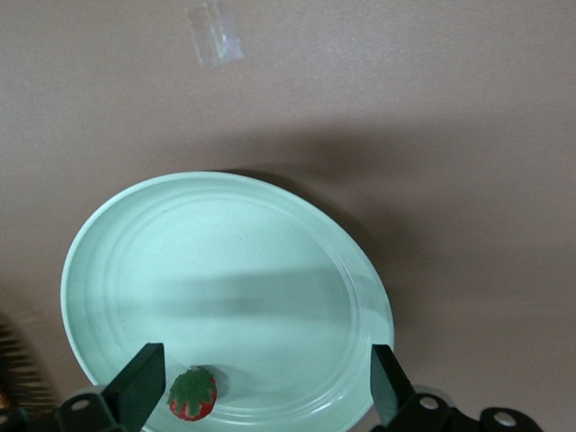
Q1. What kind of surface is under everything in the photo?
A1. A plain brownish surface

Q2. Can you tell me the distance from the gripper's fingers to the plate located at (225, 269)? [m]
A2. Roughly 0.065 m.

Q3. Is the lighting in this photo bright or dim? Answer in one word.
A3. Dim

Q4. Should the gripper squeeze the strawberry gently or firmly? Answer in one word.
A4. Gently

